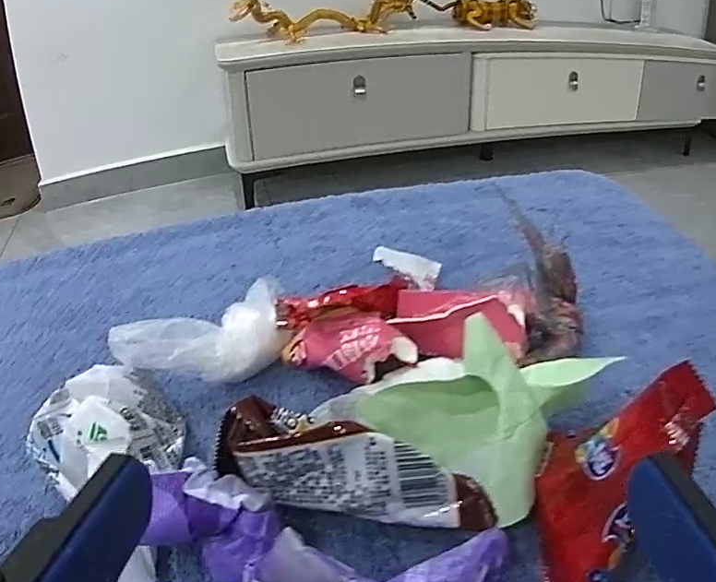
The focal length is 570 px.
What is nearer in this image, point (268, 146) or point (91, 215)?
point (268, 146)

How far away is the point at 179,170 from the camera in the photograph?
5.122 ft

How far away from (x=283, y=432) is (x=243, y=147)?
1.19 metres

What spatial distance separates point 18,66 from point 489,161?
140.0 centimetres

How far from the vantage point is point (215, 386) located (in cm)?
26.9

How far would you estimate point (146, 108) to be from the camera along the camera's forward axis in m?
1.44

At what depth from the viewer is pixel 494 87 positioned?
54.96 inches

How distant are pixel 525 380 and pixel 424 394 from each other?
1.53 inches

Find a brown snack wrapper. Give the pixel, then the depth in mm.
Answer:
(344,463), 187 mm

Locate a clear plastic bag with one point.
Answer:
(187, 348)

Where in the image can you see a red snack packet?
[602, 500]

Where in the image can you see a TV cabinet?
[483,94]

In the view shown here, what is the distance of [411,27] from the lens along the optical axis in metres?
1.41

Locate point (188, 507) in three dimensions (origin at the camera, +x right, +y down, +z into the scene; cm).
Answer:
(-5.8, 7.3, 17.5)

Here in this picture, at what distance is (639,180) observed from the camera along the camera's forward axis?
5.044ft

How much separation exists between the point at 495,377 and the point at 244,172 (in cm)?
124.1

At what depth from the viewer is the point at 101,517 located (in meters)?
0.08

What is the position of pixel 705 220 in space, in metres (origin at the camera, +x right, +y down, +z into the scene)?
(0.953, -0.195, 1.343)

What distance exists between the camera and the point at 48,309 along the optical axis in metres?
0.34

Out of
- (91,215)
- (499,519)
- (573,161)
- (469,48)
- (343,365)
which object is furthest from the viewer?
(573,161)

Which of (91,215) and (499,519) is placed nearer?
(499,519)
